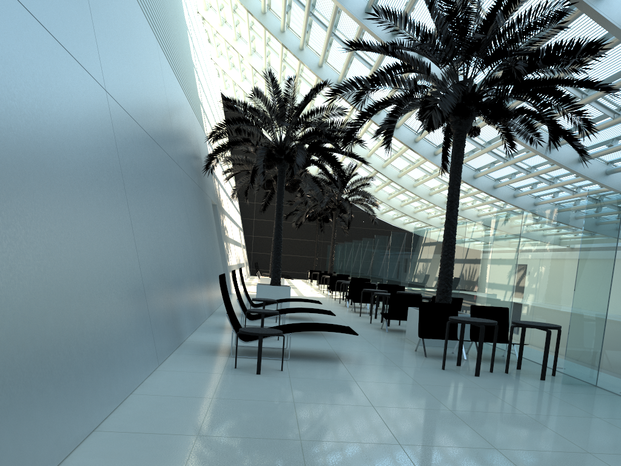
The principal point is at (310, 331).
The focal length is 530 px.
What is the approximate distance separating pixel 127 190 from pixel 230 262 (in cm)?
1504

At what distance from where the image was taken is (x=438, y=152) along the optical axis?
2108 centimetres

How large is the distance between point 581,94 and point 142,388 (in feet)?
41.6

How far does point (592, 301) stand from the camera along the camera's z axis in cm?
721

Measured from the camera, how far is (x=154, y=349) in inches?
257

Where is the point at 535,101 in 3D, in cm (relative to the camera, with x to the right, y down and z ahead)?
(380, -389, 895)

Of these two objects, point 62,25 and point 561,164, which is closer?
point 62,25

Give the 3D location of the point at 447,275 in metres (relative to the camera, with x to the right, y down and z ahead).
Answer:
(2.69, -1.09, 10.37)

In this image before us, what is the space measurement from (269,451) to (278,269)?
12.2 m

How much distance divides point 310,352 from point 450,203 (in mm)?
4330

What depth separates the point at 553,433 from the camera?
16.3ft

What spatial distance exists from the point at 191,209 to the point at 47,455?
9436 mm

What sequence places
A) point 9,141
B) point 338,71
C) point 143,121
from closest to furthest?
point 9,141 → point 143,121 → point 338,71

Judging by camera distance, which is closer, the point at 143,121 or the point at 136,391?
the point at 136,391

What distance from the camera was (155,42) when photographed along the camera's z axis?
414 inches

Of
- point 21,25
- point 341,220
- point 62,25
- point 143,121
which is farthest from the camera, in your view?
point 341,220

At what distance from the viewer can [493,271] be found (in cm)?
996

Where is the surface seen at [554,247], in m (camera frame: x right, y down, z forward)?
(4.01, -1.38, 8.69)

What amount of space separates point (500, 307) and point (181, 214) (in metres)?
6.27

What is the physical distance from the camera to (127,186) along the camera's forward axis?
640 centimetres

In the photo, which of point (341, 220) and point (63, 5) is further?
point (341, 220)

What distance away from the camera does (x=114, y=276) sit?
530 centimetres

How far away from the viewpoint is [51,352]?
11.8 ft
